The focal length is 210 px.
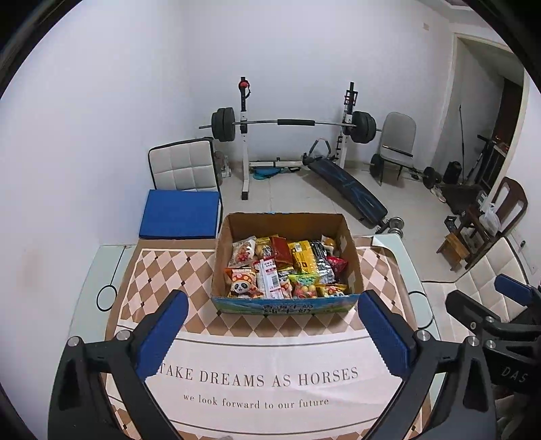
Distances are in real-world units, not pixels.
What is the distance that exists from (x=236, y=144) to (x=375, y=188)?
1.62 meters

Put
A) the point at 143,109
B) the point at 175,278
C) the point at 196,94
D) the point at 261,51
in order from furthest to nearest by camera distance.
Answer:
1. the point at 196,94
2. the point at 261,51
3. the point at 143,109
4. the point at 175,278

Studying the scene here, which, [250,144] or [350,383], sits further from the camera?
[250,144]

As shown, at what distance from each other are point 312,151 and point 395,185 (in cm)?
110.5

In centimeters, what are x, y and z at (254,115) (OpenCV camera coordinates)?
(-17.3, -114.8, 186.2)

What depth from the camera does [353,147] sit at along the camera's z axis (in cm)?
220.5

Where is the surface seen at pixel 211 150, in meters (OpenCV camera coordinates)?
(-0.326, -0.431, 1.043)

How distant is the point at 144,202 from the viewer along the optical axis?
0.99 metres

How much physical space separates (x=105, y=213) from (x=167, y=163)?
50.1 cm

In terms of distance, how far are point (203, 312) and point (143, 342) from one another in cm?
46.6

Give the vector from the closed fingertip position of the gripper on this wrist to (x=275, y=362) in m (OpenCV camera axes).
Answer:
(0.009, 0.265, 0.272)

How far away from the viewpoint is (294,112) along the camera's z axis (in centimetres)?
185.2

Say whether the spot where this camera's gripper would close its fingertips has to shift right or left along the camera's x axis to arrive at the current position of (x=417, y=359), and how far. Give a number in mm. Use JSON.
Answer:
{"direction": "right", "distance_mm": 58}

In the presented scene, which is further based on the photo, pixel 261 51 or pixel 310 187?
pixel 310 187

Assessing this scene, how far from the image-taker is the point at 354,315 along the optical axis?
476 millimetres

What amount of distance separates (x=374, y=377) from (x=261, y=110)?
215.0 cm

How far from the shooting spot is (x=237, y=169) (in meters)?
2.31

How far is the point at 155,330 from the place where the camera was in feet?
0.25

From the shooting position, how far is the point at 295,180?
2.18 metres

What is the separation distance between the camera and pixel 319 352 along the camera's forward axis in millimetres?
415

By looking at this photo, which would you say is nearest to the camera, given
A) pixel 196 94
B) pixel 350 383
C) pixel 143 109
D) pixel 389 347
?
pixel 389 347

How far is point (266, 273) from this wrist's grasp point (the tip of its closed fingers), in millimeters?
394

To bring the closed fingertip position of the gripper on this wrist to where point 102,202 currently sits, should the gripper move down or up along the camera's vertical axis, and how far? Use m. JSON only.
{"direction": "up", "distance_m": 0.146}

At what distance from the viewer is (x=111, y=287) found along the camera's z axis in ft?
1.69

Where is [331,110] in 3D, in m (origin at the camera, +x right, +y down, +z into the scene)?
(0.615, -1.230, 1.821)

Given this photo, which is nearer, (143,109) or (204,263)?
(204,263)

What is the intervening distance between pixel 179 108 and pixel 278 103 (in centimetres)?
96.2
